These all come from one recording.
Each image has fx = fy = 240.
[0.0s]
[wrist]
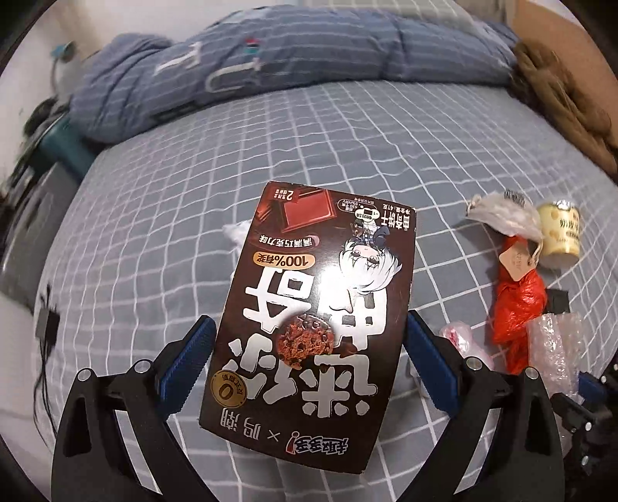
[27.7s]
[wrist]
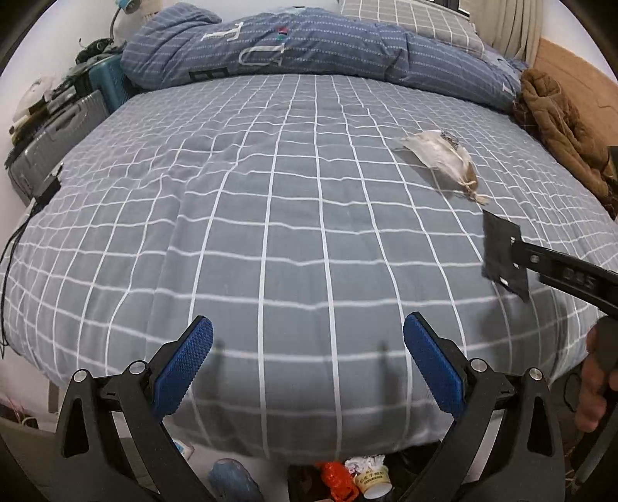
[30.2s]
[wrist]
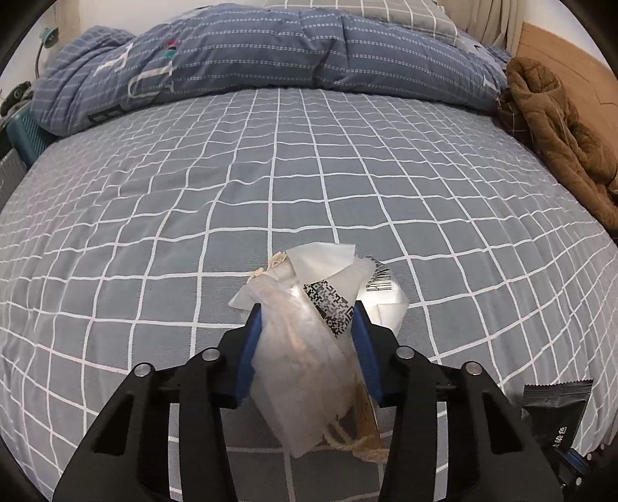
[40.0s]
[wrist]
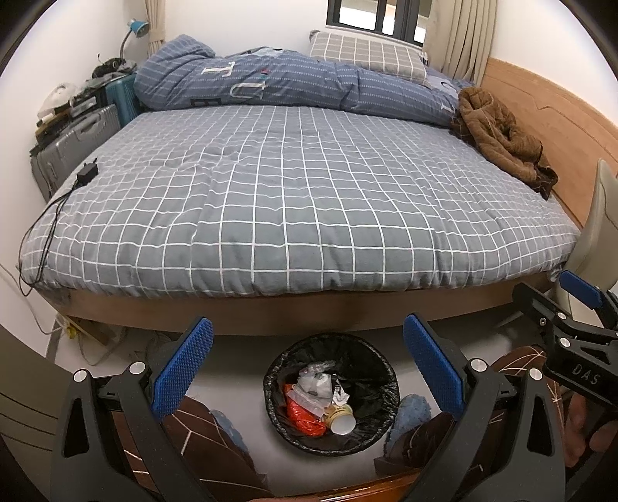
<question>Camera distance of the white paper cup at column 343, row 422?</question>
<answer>about 48.3 cm</answer>
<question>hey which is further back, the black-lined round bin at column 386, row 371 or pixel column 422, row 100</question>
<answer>pixel column 422, row 100</answer>
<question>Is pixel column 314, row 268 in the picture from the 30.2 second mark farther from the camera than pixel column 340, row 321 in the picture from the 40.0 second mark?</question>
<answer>nope</answer>
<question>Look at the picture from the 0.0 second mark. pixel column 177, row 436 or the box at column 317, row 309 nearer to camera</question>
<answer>the box at column 317, row 309</answer>
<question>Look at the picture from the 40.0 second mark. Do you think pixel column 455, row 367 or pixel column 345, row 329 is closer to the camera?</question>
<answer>pixel column 455, row 367</answer>
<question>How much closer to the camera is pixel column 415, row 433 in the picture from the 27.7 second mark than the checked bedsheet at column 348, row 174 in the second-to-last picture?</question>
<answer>11.3 cm</answer>
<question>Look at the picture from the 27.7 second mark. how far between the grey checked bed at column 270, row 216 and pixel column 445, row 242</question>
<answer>about 16.3 cm</answer>
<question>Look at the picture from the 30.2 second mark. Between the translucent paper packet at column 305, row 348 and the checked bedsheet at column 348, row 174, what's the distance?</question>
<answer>about 19.0 cm</answer>
